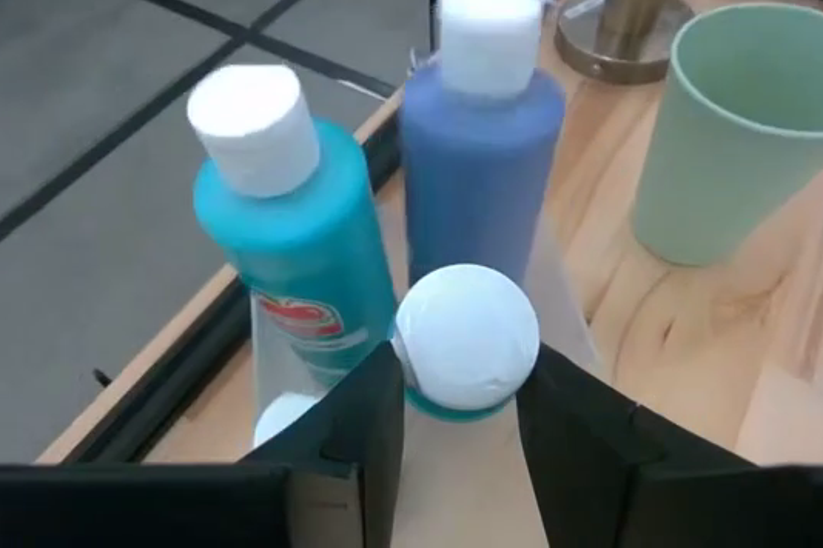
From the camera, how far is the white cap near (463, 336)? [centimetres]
9.2 cm.
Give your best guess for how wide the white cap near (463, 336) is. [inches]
1.0 in.
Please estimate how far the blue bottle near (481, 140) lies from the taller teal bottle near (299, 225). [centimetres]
5.2 cm.
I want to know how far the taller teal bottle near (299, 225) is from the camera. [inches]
5.1 in.
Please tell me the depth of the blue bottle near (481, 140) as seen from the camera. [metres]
0.127 m.
